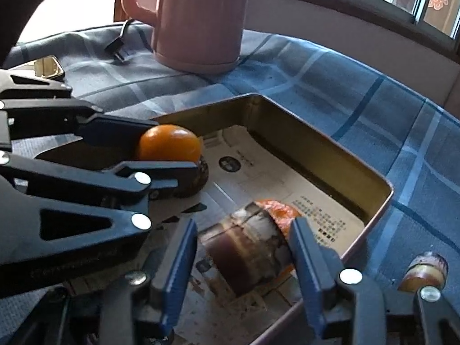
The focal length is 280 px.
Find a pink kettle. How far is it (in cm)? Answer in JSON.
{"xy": [197, 19], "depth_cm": 34.1}
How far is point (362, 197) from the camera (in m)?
0.198
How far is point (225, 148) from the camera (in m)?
0.244
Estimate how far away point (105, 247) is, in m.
0.076
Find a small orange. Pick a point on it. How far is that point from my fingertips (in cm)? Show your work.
Where the fingertips would meet: at (242, 230), depth ≈ 12.9 cm
Small orange: at (164, 141), depth ≈ 15.0 cm
Forward = object depth - fingertip depth = 15.0 - 12.9 = 2.1 cm
Right of the fingertips ≈ -4.3 cm
Down from the fingertips ≈ -4.4 cm
Straight-line distance = sqrt(forward^2 + right^2 + down^2) = sqrt(2.1^2 + (-4.3)^2 + (-4.4)^2) = 6.5 cm
